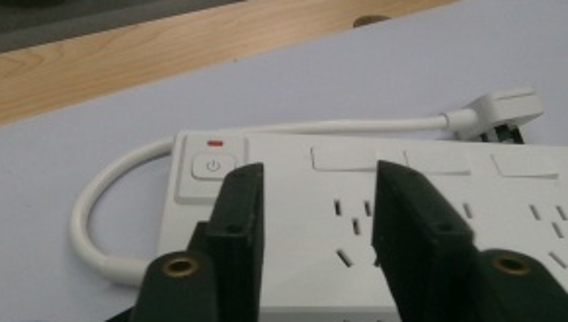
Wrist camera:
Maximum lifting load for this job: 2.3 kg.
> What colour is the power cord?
The power cord is white.
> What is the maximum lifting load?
2.3 kg
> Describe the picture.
A robot gripper's two dark fingers are in front of a power strip with its cord looped behind it on a pale surface.
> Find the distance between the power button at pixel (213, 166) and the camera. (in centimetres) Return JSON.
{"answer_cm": 17.9}
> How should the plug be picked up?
Grip its body, not the cord.
